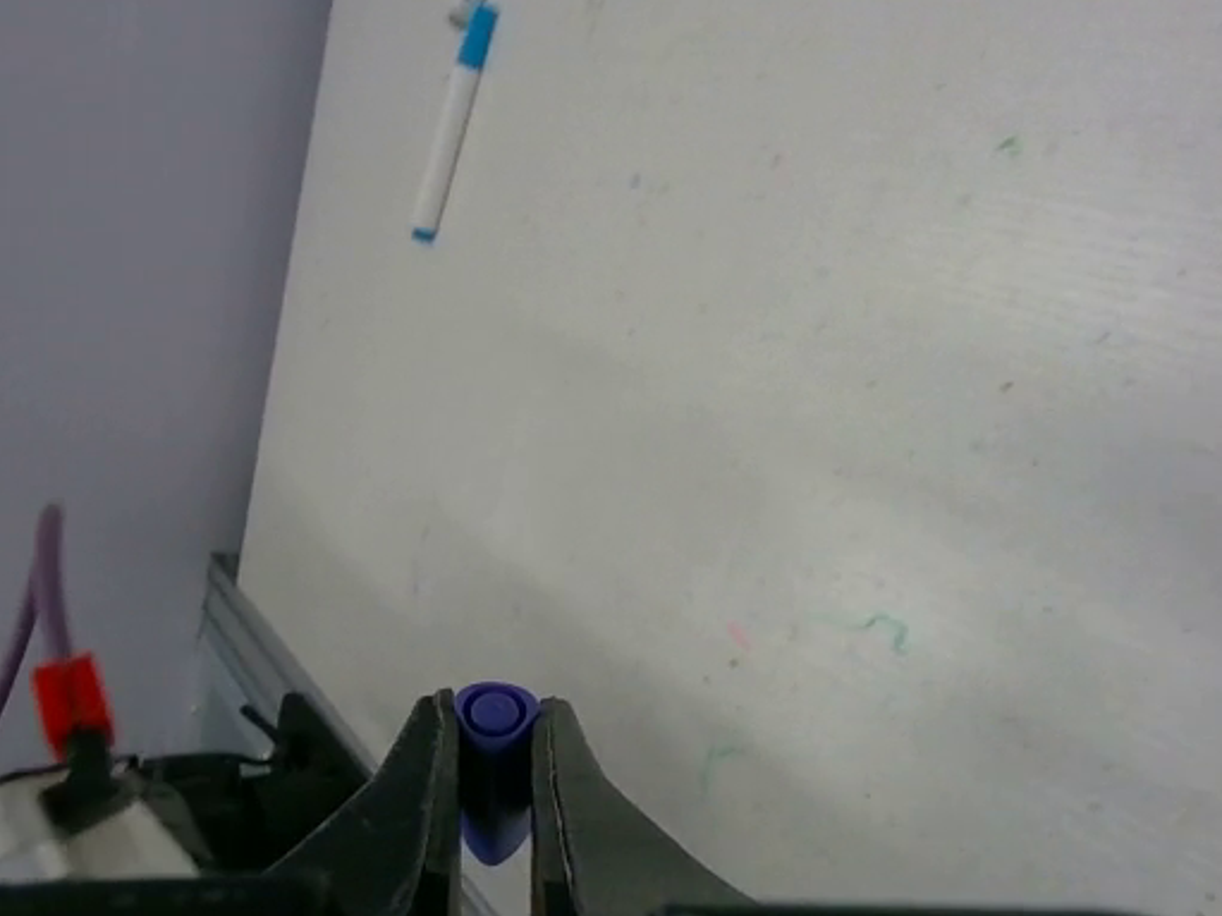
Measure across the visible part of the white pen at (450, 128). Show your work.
Physical size ≈ 12.1 cm
Edges: (419, 241), (485, 6)
Size in pixels = √((485 - 419)² + (241 - 6)²) = 244 px
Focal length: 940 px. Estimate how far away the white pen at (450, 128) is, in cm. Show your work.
Depth = focal length · physical size / size in pixels = 940 · 12.1 / 244 = 46.6 cm
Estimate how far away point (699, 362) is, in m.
0.364
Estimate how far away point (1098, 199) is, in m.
0.249
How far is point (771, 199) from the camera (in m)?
0.337
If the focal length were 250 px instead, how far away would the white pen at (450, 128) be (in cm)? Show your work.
Depth = focal length · physical size / size in pixels = 250 · 12.1 / 244 = 12.4 cm
